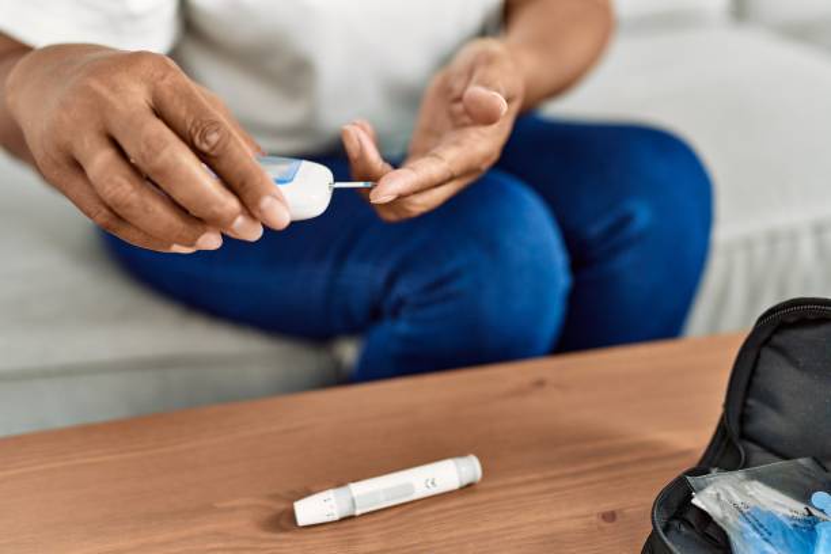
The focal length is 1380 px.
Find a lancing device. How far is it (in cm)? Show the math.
Position in the image: (389, 490)
Edge pixels: (295, 515), (481, 466)
Apparent span = sqrt((481 - 295)**2 + (515 - 466)**2) = 192 px
Physical span ~ 10.0 cm
Depth = focal length * physical span / apparent span = 1380 * 10.0 / 192 = 71.9 cm
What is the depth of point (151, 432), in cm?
77.6
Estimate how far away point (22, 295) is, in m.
0.95
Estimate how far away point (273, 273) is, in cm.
90.4
